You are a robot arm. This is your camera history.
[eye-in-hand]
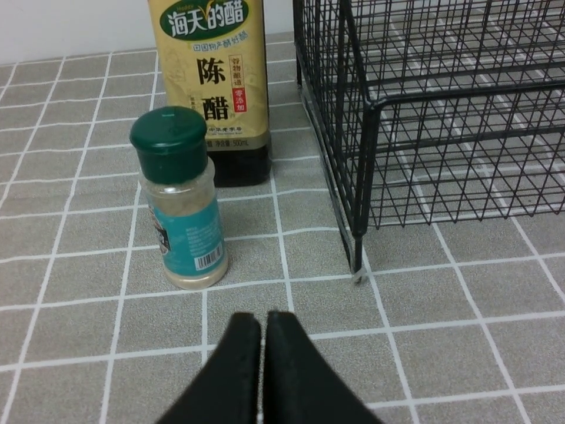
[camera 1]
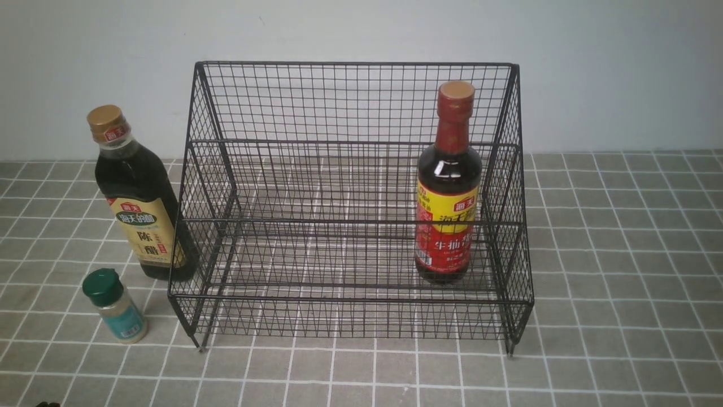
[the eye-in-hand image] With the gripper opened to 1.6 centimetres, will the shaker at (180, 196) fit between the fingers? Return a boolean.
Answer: false
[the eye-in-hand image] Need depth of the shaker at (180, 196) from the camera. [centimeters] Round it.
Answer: 25 centimetres
